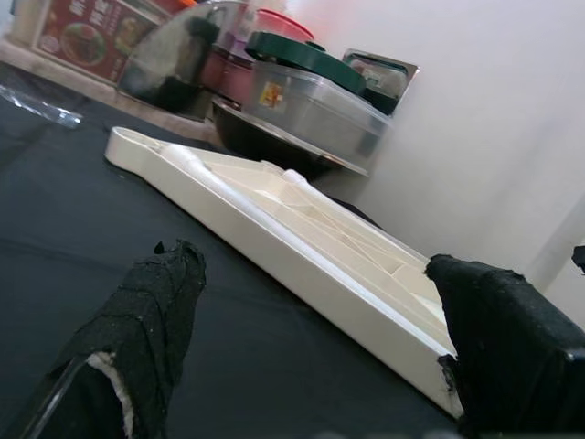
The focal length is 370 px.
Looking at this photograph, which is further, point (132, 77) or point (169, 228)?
point (132, 77)

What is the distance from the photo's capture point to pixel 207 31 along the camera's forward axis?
100.2cm

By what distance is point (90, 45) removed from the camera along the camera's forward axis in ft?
2.850

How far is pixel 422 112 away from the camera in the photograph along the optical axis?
2.870 ft

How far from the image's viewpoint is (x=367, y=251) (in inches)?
20.50

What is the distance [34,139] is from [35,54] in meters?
0.615

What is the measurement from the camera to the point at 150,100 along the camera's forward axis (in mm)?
953

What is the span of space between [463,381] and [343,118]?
0.809 metres

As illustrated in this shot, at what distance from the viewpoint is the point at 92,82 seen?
878 millimetres

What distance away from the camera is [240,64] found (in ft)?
3.493

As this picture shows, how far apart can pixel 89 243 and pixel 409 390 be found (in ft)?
0.855

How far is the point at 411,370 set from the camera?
29.3 cm

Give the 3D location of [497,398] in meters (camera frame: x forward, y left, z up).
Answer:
(0.073, -0.040, -0.036)

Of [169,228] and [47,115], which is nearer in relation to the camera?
[169,228]

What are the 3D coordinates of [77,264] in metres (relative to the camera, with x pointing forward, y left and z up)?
(0.226, 0.133, -0.029)

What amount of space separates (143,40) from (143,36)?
0.034ft
